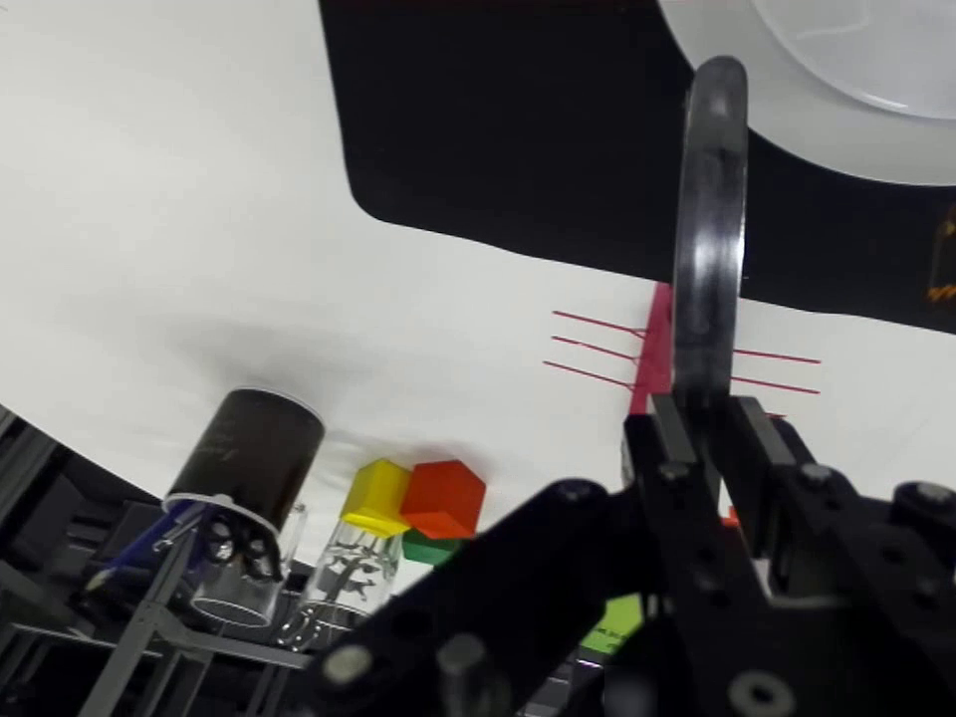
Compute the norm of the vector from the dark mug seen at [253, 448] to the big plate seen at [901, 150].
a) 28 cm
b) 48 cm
b
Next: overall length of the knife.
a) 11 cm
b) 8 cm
b
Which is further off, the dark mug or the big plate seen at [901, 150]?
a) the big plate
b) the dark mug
b
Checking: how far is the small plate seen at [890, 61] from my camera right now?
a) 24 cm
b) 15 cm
a
